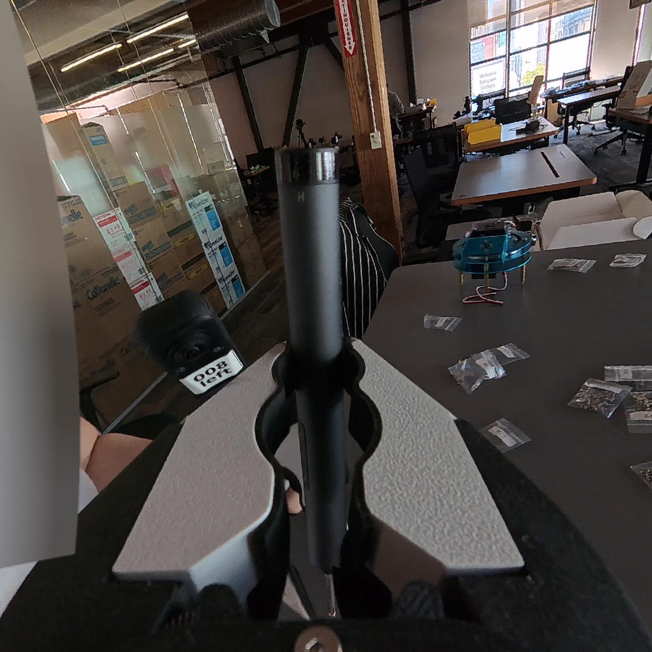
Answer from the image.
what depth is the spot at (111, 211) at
2.77 meters.
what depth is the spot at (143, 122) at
3.14 meters.
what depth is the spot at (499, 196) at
2.43 meters.
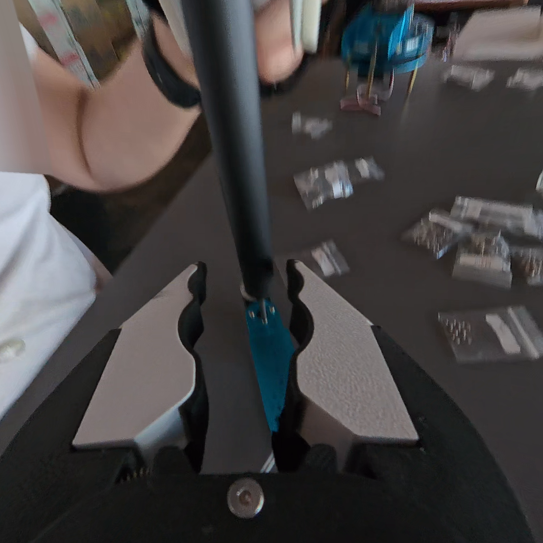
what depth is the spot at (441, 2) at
1.85 meters.
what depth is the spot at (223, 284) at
0.28 meters.
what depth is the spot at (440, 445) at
0.06 meters.
